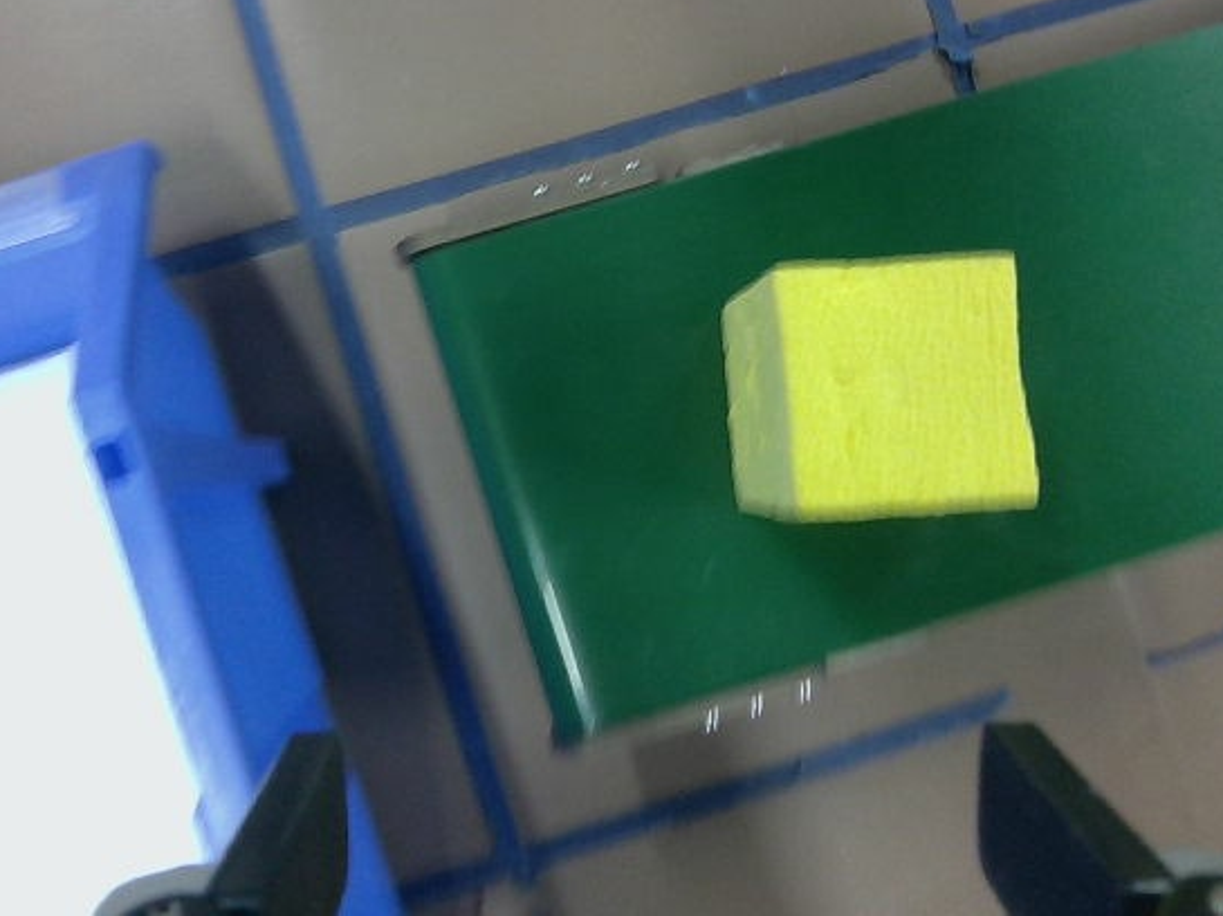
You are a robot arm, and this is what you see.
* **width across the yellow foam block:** 7.4 cm
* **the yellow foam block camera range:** 26.0 cm
